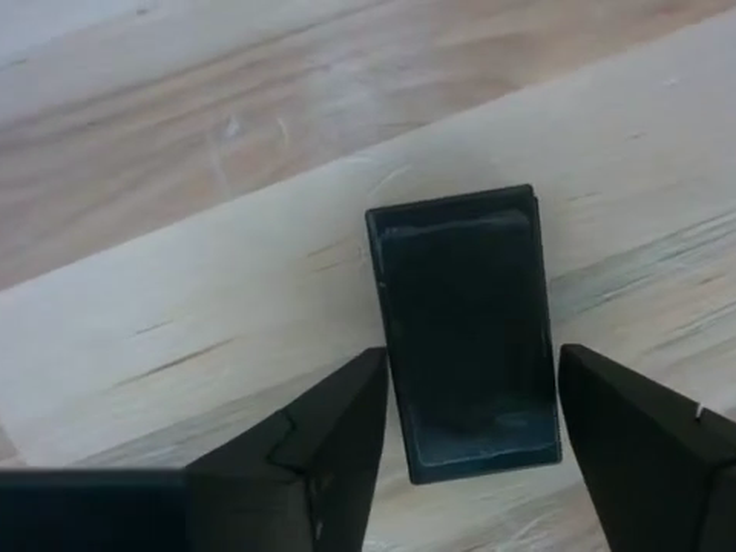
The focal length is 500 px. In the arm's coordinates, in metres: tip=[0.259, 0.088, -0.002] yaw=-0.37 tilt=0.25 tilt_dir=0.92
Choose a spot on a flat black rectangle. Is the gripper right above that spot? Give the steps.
Flat black rectangle: pixel (463, 331)
Where the gripper would land: (480, 368)
Offset right in the image ≈ -0.005 m
Offset up in the image ≈ 0.010 m
Image right, in the arm's axes = (cos(yaw), sin(yaw)) = (cos(-0.37), sin(-0.37)) = (0.932, -0.362)
Image up, in the arm's axes = (-sin(yaw), cos(yaw)) = (0.362, 0.932)
Move = offset right × image right + offset up × image up = -0.005 × (0.932, -0.362) + 0.010 × (0.362, 0.932) = (-0.001, 0.011) m
New position = tip + move = (0.259, 0.088) + (-0.001, 0.011) = (0.258, 0.099) m
Distance to move = √((-0.001)² + 0.011²) = 0.011 m
Lined up (within 0.02 m)? 0.011 < 0.02, so yes
